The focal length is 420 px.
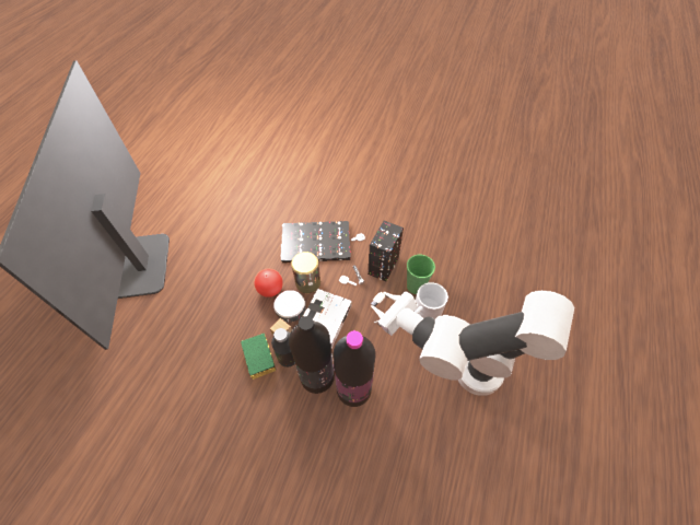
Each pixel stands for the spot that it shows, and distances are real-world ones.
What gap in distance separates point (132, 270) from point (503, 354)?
105.2cm

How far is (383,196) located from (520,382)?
71.7cm

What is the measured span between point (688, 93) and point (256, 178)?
181.4 centimetres

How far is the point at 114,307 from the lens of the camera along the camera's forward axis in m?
1.073

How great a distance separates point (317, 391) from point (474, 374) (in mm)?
385

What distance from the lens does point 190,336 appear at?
1.132m

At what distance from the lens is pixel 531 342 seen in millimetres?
769

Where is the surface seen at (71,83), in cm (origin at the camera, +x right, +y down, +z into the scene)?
(-67.5, -43.4, 100.8)

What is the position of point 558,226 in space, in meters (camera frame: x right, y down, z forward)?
(0.671, -0.115, 1.340)

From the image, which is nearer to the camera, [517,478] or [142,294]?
[517,478]

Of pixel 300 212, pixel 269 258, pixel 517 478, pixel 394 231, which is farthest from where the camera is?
pixel 300 212

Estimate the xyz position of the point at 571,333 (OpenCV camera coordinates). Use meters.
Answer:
(0.603, 0.192, 1.132)

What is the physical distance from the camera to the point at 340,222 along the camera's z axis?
4.383ft

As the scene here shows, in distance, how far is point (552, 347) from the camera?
0.749 m

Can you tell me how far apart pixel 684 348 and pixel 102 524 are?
57.92 inches

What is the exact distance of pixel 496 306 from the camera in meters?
1.178

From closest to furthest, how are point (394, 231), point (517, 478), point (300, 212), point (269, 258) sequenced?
1. point (517, 478)
2. point (394, 231)
3. point (269, 258)
4. point (300, 212)

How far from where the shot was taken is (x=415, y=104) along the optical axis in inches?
67.18

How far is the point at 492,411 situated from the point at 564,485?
205mm

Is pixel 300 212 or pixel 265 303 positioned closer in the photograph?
pixel 265 303

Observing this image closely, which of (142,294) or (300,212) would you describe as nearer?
(142,294)

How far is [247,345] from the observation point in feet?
3.547

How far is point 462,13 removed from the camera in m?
2.132
